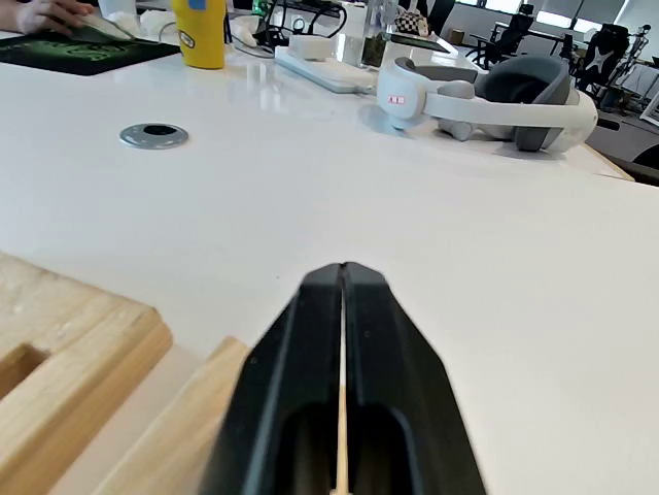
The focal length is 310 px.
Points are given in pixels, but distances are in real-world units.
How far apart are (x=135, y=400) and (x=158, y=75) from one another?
51.8 centimetres

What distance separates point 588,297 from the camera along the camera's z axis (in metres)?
0.222

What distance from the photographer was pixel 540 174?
387mm

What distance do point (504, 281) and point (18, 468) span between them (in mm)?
256

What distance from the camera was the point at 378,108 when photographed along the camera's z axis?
513 mm

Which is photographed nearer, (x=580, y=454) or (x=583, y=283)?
(x=580, y=454)

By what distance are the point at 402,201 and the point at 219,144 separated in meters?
0.194

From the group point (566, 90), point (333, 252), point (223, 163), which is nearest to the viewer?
point (333, 252)

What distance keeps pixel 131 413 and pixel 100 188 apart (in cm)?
18.4

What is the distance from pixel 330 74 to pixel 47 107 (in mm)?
406

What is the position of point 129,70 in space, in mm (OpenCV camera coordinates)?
(-312, -290, 473)

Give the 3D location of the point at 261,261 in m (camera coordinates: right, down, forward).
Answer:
(-0.047, -0.001, 0.200)

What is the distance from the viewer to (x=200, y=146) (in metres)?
0.311

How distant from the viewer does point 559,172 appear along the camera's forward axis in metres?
0.403

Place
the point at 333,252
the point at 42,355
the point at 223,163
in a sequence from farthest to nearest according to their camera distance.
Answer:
the point at 223,163, the point at 333,252, the point at 42,355

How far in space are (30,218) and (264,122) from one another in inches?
10.35

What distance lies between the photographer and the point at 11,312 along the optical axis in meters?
0.123

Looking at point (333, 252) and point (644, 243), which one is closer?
point (333, 252)

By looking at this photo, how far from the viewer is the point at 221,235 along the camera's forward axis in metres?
0.214

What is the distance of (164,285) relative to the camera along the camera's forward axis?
0.173 meters

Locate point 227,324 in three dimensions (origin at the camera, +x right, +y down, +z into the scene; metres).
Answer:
(-0.055, 0.032, 0.160)

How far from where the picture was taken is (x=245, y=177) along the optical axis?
0.278 metres
